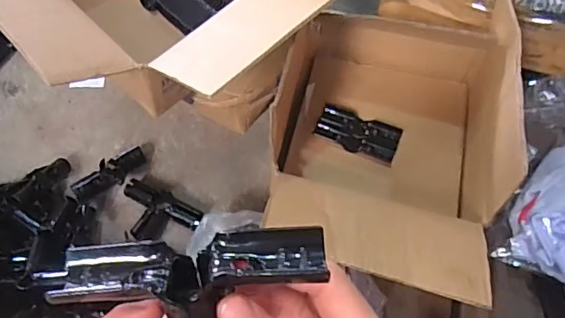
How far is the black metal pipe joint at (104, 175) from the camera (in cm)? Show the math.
Opposite edges: (72, 195), (147, 152)
Physical span: about 14.2 cm
Span in pixels = sqrt((147 - 72)^2 + (195 - 152)^2) = 86 px
Focal length: about 530 px
Depth = focal length * physical span / span in pixels = 530 * 14.2 / 86 = 87.5 cm
